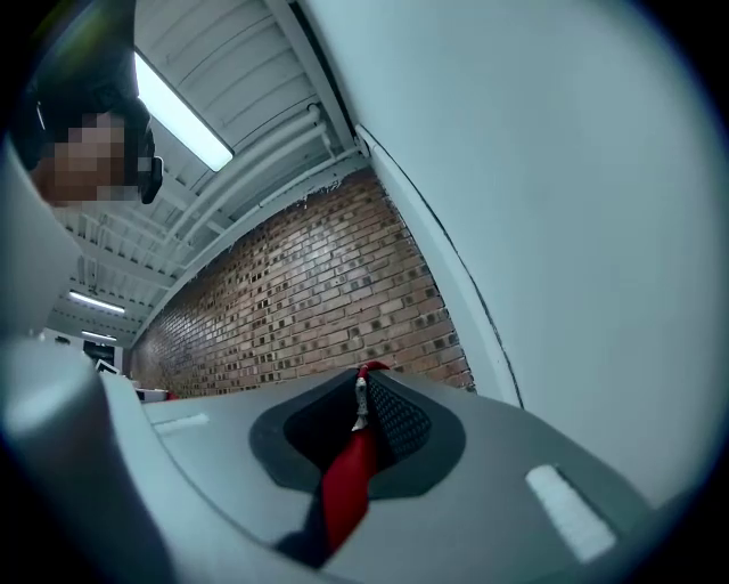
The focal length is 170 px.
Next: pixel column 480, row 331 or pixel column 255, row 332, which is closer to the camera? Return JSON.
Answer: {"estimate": "pixel column 480, row 331"}
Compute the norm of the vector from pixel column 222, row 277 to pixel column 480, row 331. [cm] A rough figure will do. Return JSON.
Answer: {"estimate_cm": 189}
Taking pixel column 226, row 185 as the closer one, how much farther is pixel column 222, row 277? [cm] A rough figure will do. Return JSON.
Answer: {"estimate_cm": 21}
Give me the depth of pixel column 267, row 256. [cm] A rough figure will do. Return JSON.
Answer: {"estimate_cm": 123}
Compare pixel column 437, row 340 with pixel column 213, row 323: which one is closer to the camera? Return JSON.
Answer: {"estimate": "pixel column 437, row 340"}
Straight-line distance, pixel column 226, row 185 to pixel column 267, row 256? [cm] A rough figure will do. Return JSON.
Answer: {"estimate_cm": 80}
